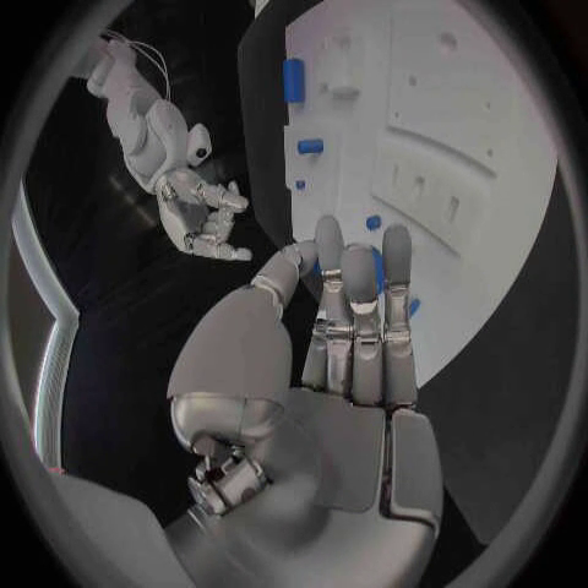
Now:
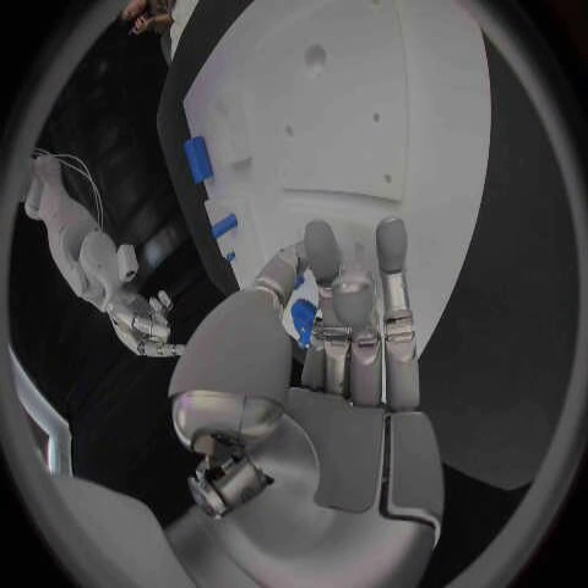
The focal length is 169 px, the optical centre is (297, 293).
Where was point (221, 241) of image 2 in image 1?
[292, 166]
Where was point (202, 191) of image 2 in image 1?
[280, 118]
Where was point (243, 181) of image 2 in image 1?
[341, 112]
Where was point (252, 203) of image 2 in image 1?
[346, 135]
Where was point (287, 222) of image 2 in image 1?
[382, 160]
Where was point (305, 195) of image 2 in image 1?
[410, 140]
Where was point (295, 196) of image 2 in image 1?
[399, 139]
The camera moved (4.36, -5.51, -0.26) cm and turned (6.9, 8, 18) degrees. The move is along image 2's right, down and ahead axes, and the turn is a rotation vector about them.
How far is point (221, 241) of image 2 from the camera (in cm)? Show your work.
In image 1: (292, 166)
Lens distortion: too large to triangulate
Depth: about 30.9 cm
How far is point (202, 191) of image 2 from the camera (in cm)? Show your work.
In image 1: (280, 118)
Lens distortion: too large to triangulate
Depth: about 30.2 cm
